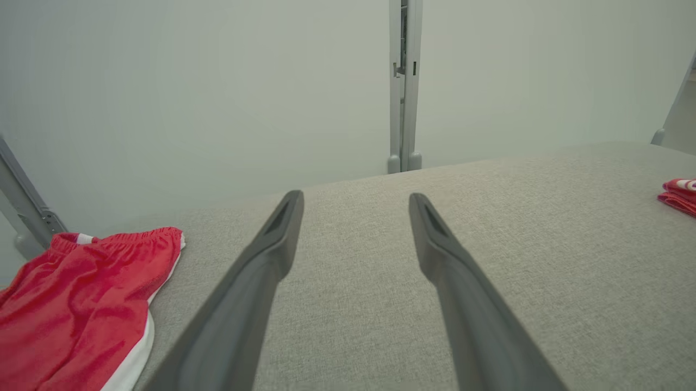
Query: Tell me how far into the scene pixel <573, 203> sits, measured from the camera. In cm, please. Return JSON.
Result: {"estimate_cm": 31.8}
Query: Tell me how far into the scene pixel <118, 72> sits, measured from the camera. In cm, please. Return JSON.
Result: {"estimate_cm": 58.2}
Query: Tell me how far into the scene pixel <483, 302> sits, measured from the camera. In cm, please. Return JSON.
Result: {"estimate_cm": 6.4}
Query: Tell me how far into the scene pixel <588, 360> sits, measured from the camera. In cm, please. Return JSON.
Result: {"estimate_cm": 16.9}
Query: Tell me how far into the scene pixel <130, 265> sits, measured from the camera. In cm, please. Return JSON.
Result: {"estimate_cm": 27.2}
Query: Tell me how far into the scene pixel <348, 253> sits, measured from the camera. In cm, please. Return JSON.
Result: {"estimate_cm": 27.2}
